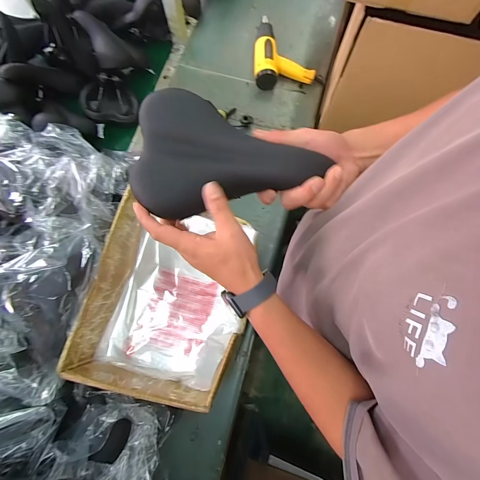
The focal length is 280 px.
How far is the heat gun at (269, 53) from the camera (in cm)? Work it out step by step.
Opposite edges: (259, 23), (312, 82)
True size: about 26.5 cm
Size in pixels = sqrt((312 - 259)^2 + (82 - 23)^2) = 79 px
Distance from the camera = focal length * true size / size in pixels = 280 * 26.5 / 79 = 93.9 cm
